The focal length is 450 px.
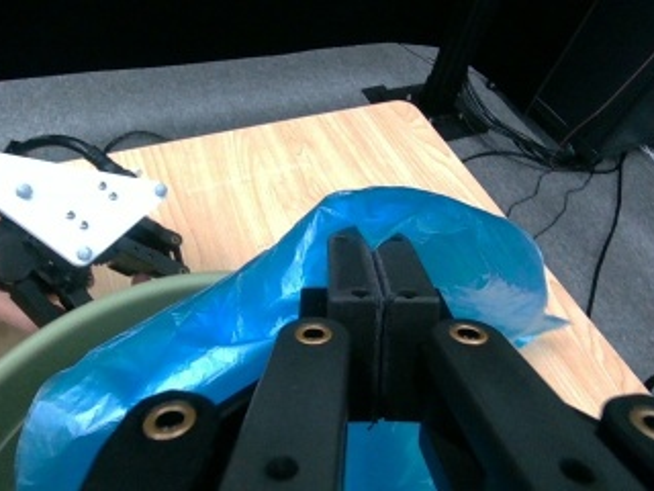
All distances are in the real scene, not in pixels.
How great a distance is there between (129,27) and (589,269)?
147.3 centimetres

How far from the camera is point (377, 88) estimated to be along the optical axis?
1.632m

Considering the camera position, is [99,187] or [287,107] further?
[287,107]

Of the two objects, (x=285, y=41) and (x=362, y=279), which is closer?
(x=362, y=279)

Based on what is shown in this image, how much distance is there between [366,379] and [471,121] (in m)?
1.684

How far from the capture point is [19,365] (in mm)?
165

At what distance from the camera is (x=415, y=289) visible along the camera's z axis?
0.270ft

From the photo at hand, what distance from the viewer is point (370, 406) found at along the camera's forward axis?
8.2cm

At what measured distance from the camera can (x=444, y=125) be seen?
5.211ft

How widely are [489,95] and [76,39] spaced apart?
1.384 meters

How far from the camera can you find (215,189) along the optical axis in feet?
1.588

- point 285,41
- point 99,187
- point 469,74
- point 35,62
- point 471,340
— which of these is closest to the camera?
point 471,340

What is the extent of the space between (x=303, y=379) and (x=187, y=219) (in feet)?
1.379

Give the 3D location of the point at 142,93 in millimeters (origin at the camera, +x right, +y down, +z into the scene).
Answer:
(-613, -505, 1457)

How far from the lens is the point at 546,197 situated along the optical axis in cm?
147.4

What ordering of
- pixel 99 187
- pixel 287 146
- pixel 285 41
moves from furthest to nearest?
pixel 285 41, pixel 287 146, pixel 99 187

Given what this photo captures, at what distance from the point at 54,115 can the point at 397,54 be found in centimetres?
126.1

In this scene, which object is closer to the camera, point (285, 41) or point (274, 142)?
point (274, 142)

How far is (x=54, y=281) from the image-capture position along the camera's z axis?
235mm

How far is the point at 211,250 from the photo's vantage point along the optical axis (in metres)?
0.438

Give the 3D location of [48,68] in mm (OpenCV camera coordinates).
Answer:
(-753, -478, 1178)

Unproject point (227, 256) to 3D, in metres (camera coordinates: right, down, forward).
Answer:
(-0.098, 0.011, 0.436)

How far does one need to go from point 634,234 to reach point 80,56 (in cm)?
174.2
